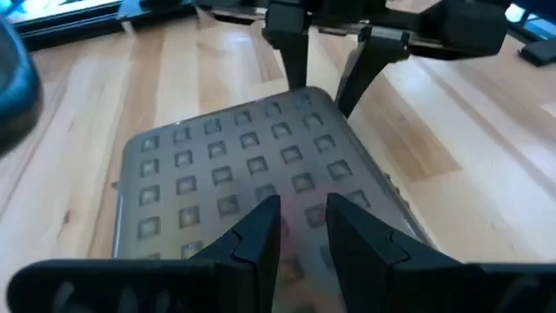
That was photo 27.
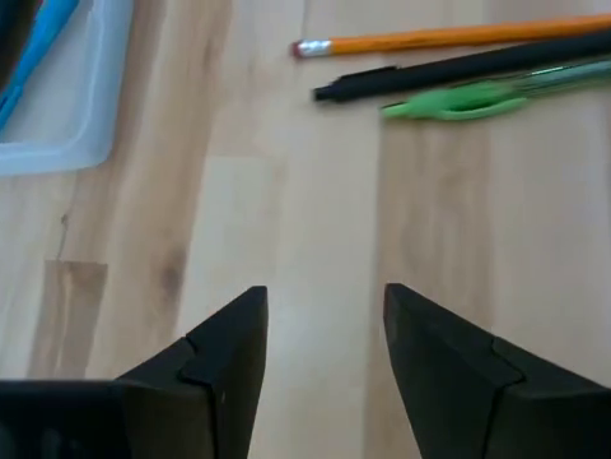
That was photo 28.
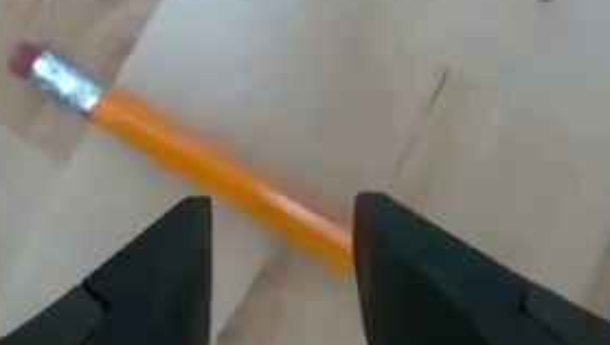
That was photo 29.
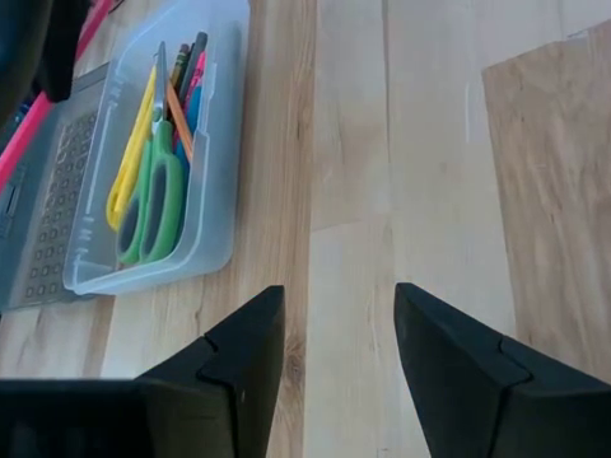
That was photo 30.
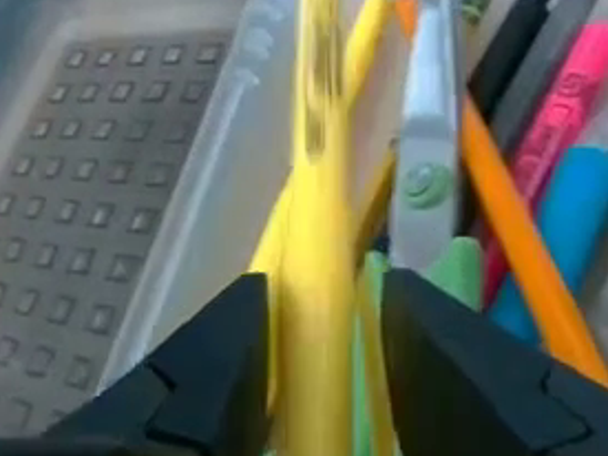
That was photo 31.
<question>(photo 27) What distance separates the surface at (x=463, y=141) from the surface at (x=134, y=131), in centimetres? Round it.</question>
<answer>Roughly 26cm.</answer>
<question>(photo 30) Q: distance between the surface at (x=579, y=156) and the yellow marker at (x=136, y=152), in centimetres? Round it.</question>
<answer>About 28cm.</answer>
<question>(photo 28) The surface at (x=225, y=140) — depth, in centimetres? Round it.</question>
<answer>Somewhere near 21cm.</answer>
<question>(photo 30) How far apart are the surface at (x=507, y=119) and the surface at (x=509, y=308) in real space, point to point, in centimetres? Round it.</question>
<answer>My estimate is 7cm.</answer>
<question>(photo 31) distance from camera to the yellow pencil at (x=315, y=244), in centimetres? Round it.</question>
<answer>That's 11cm.</answer>
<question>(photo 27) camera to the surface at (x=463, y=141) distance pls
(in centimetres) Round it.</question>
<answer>I'd estimate 19cm.</answer>
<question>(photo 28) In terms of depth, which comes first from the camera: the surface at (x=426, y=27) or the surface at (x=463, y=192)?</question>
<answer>The surface at (x=463, y=192), it seems.</answer>
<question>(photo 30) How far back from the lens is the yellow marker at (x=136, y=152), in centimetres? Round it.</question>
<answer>Somewhere near 31cm.</answer>
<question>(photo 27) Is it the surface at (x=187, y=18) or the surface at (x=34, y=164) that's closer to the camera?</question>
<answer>The surface at (x=34, y=164) is nearer the lens.</answer>
